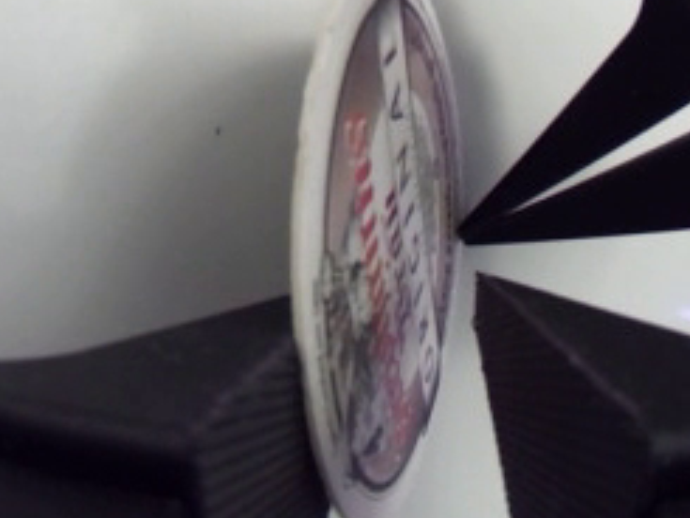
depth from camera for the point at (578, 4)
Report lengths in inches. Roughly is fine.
7 in

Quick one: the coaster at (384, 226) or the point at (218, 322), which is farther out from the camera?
the coaster at (384, 226)

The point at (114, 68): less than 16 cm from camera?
yes

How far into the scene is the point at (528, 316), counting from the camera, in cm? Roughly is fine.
9 cm

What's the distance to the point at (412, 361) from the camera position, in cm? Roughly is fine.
13 cm

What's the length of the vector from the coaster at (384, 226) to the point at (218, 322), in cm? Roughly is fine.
4 cm

